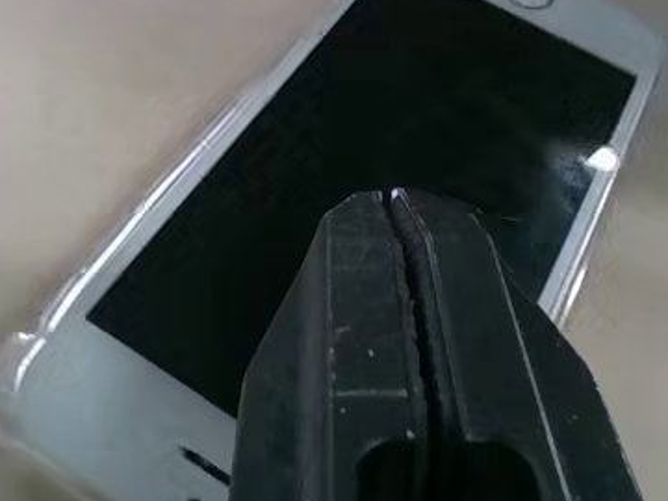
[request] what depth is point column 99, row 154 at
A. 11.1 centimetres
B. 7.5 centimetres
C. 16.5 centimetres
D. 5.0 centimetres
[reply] A. 11.1 centimetres
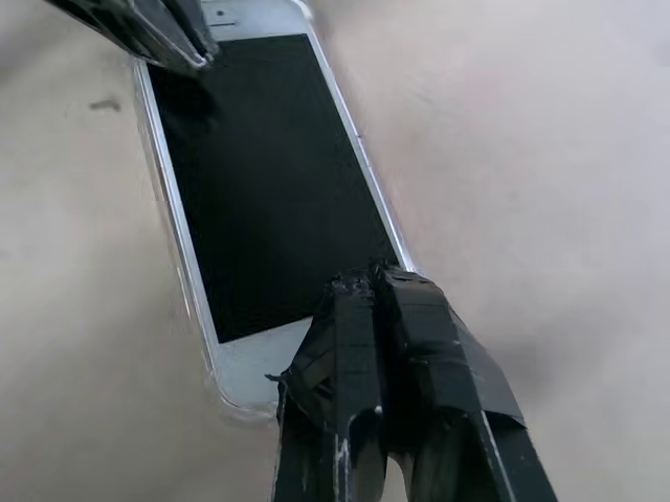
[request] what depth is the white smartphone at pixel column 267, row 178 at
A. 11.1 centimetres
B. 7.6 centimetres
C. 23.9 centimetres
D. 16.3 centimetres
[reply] A. 11.1 centimetres
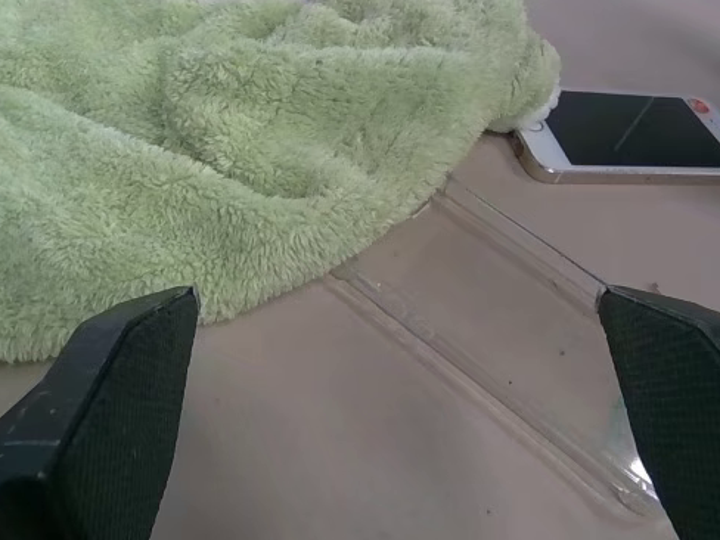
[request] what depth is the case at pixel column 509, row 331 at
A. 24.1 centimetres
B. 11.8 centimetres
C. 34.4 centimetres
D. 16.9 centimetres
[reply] D. 16.9 centimetres
